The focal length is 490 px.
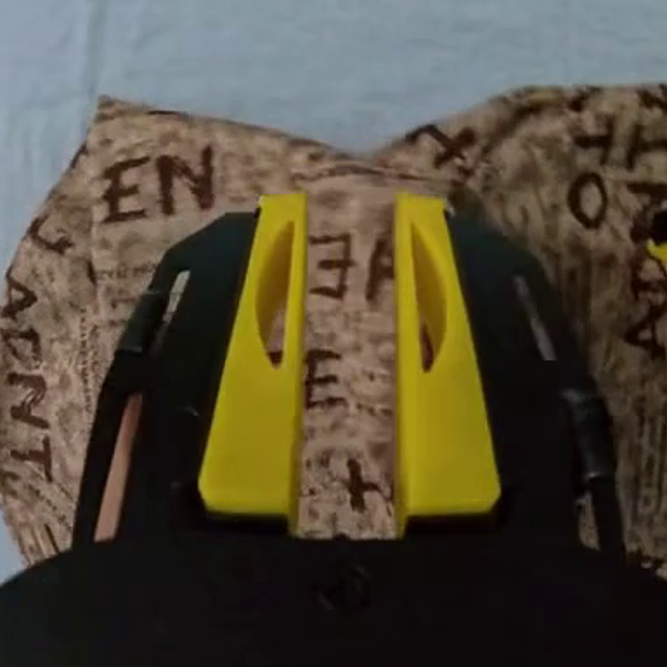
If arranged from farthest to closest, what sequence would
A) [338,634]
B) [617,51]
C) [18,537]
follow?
[18,537], [617,51], [338,634]

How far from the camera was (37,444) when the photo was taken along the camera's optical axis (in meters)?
0.31

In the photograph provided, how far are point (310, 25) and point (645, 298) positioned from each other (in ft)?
0.85

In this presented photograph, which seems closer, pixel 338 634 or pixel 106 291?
pixel 338 634

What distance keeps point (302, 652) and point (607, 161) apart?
11.11 inches

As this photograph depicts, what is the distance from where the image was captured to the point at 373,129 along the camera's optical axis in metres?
0.26

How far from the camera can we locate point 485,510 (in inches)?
2.72

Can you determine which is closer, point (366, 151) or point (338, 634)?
point (338, 634)

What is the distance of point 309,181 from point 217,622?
207 millimetres

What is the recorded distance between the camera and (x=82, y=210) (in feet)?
0.89

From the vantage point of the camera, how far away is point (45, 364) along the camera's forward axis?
11.86 inches

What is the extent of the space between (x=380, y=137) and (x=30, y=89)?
24.6 centimetres

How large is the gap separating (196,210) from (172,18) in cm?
13.1

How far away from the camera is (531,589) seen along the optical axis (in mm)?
54

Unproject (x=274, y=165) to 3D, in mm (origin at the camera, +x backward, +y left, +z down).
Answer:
(-237, 30, -84)

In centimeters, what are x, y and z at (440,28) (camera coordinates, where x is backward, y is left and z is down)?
(-24.2, -6.3, -17.3)

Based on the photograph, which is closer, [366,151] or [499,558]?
[499,558]

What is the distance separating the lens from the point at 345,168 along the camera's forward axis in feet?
0.75

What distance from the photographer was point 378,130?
256mm

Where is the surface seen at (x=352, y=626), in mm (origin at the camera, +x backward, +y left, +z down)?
(-52, -2, 34)

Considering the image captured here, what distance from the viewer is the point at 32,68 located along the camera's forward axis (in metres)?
0.27

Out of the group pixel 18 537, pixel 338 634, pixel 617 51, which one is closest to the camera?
pixel 338 634

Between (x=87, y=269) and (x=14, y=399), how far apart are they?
11.9cm
